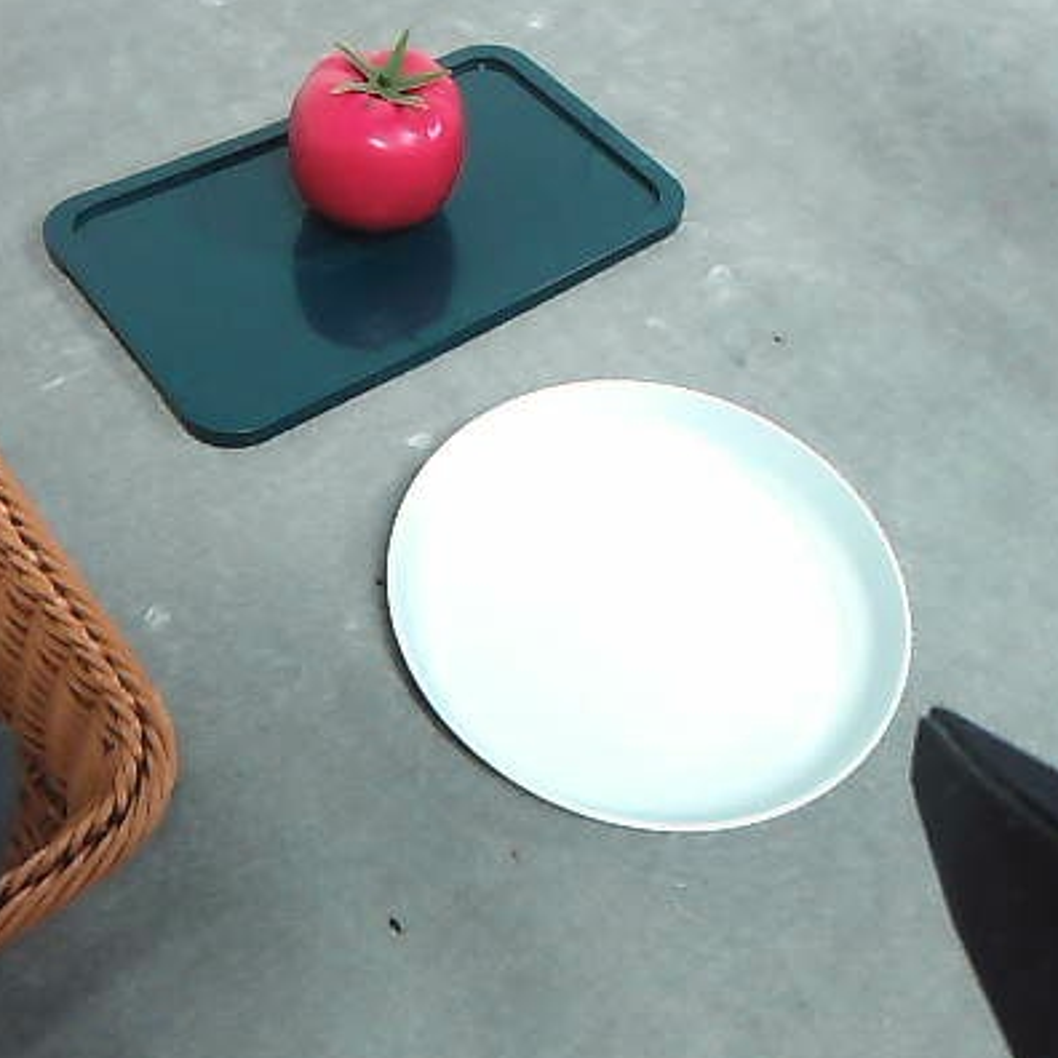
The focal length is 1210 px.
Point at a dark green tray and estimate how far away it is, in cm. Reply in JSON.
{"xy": [257, 311], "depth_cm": 52.3}
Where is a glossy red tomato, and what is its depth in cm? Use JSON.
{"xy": [378, 121], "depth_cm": 51.2}
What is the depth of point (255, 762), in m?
0.402
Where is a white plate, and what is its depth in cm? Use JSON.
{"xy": [650, 605], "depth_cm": 44.6}
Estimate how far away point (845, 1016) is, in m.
0.366
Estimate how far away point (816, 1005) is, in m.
0.367
